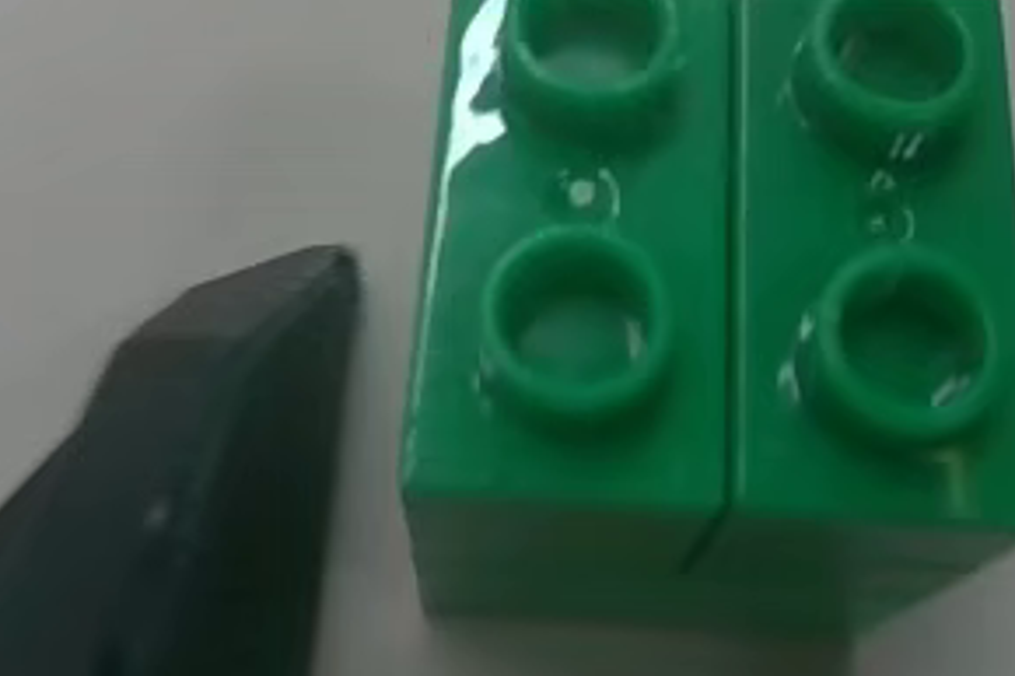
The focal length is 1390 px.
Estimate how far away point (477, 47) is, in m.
0.09
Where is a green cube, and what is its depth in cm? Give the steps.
Pixel: (715, 281)
Edges: (424, 279), (725, 284)
Apparent size = sqrt((725 - 424)**2 + (284 - 279)**2) = 301 px
Physical size ~ 1.7 cm
Distance = focal length * physical size / apparent size = 1390 * 1.7 / 301 = 7.9 cm
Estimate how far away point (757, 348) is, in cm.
7.6
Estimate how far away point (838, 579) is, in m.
0.08
